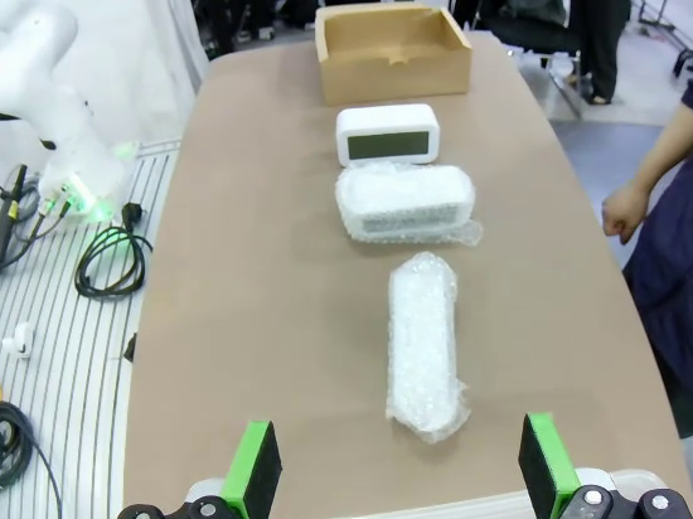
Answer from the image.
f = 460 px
**Sanity check: how long is the bubble wrap at (389, 202) really (metres)?**
0.150 metres

**How far into the scene is the cardboard box, counting from the camera (metres)?**
0.800 metres

**Quick check: width of the bubble wrap at (389, 202) (metres)?**
0.095 metres

